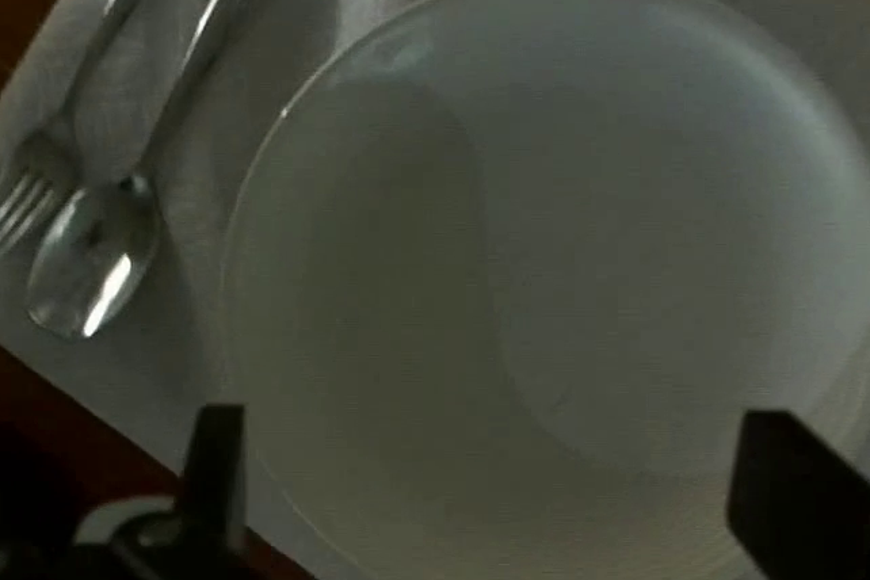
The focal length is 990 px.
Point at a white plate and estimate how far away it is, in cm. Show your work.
Location: (560, 240)
Endpoints: (327, 541), (783, 47)
Span in pixels = sqrt((783 - 327)^2 + (541 - 47)^2) = 672 px
True span: about 22.8 cm
Distance from the camera = focal length * true span / span in pixels = 990 * 22.8 / 672 = 33.6 cm
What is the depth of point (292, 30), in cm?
35.4
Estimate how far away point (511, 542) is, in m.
0.360
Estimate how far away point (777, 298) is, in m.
0.338
